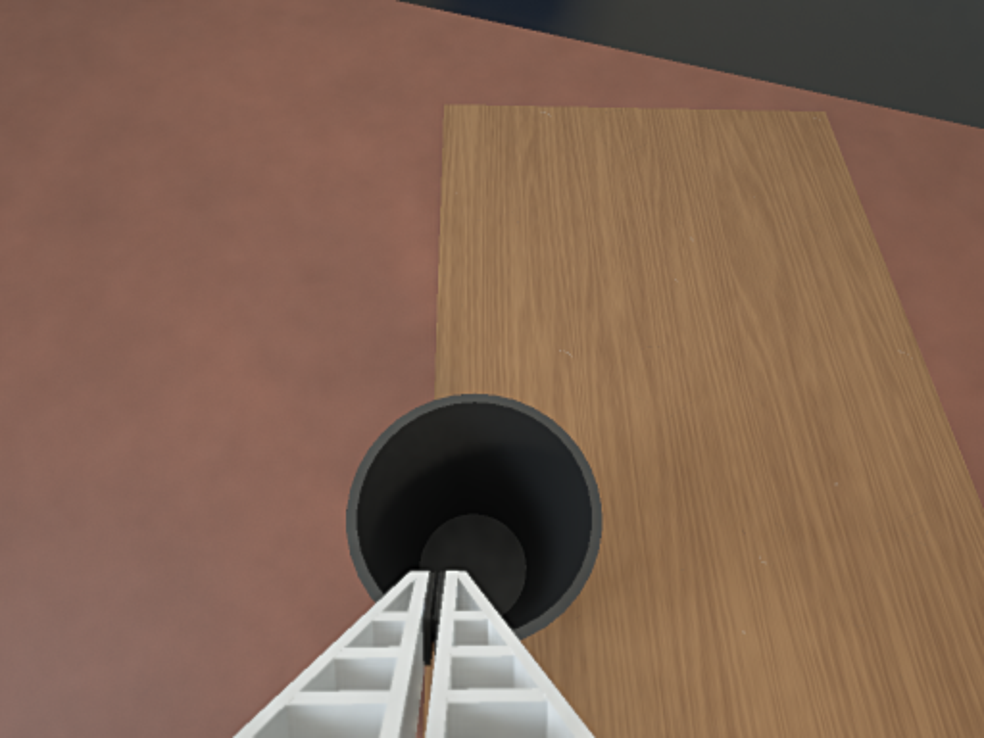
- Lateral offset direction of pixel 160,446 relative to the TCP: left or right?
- Left!
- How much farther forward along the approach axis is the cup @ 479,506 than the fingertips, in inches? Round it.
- About 5 in along the axis.
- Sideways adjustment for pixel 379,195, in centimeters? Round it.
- Roughly 5 cm to the left.
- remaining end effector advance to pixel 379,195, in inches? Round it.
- That'd be 10 in.
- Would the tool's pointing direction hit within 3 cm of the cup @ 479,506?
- No
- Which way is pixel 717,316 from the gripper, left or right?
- Going by the photo, right.
